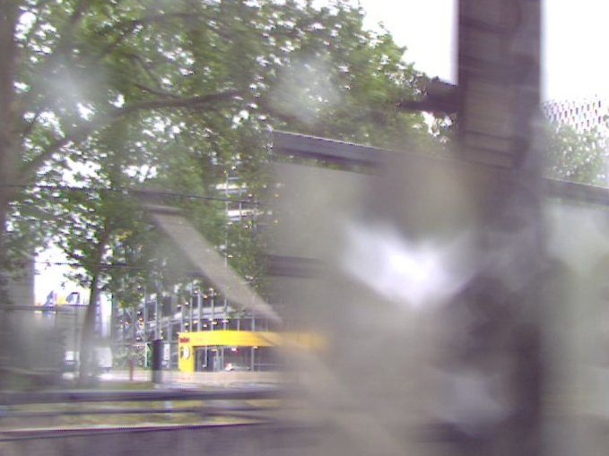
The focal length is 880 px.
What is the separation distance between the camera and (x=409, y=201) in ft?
131

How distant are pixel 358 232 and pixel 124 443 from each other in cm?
3727

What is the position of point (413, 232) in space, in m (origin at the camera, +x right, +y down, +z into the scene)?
(4.86, 0.24, 39.92)

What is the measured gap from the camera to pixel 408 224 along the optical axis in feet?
131

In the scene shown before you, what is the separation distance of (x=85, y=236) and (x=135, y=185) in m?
6.76

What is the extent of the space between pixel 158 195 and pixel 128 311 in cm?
1413

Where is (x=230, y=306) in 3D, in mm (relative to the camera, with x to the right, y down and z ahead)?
(-3981, 4068, 46934)

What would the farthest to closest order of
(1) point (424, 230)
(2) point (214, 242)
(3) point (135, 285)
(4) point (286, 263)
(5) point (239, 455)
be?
1. (4) point (286, 263)
2. (3) point (135, 285)
3. (1) point (424, 230)
4. (2) point (214, 242)
5. (5) point (239, 455)

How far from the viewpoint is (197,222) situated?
134 ft

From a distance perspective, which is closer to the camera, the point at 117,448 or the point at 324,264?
the point at 117,448

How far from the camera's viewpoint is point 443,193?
43.2 metres

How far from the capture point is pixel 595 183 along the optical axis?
51216 millimetres

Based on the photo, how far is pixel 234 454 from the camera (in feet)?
34.2

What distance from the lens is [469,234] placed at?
43.4 metres

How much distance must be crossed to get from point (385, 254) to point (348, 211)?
9.21 feet

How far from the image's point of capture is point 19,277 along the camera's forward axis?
7260mm

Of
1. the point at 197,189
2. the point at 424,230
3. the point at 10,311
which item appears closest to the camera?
the point at 10,311

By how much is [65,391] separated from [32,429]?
0.54m

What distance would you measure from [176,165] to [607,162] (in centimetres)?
3125

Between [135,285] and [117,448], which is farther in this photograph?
[135,285]

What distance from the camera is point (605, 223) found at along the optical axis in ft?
159

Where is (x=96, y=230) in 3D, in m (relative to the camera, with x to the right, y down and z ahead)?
(-9.35, 0.17, 39.83)

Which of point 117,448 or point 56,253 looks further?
point 56,253
